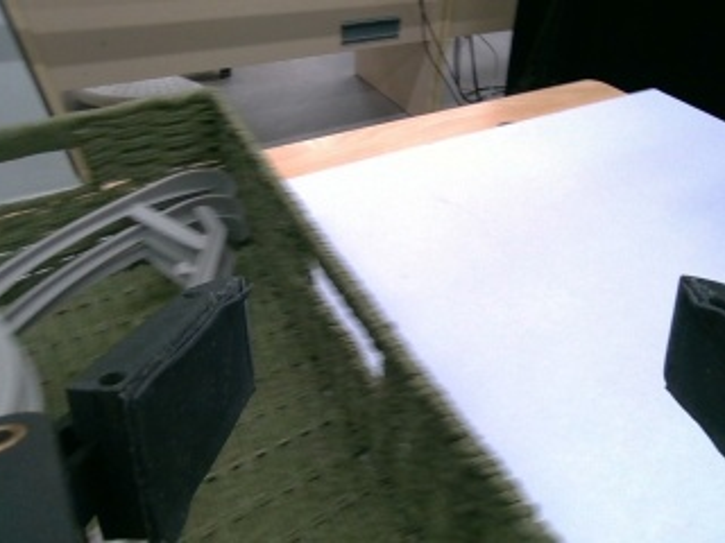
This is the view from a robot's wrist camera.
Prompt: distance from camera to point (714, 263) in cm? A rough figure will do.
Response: The distance between the lens and point (714, 263) is 39 centimetres.

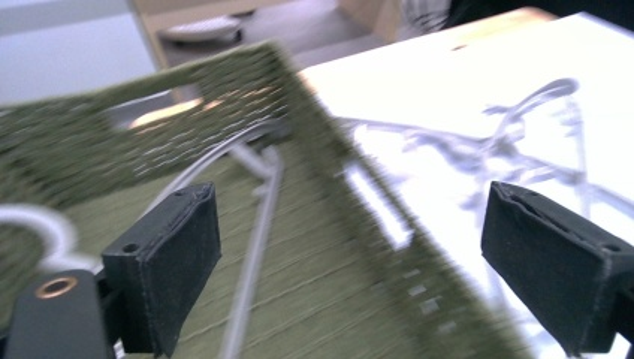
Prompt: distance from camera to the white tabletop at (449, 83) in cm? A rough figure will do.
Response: The distance between the lens and the white tabletop at (449, 83) is 46 centimetres.

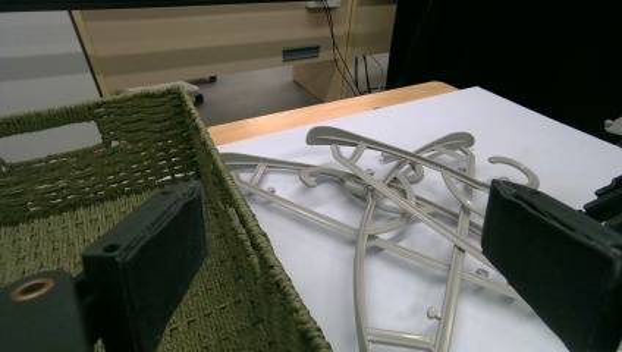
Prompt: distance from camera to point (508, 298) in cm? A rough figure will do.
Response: The distance between the lens and point (508, 298) is 28 centimetres.

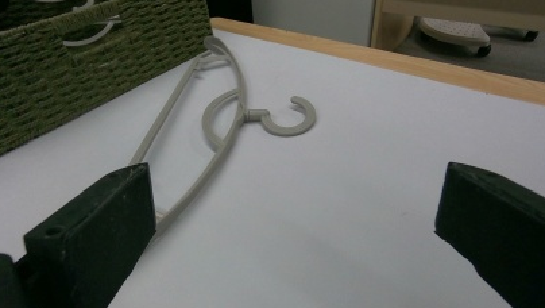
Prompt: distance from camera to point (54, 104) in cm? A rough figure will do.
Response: The distance between the lens and point (54, 104) is 37 centimetres.

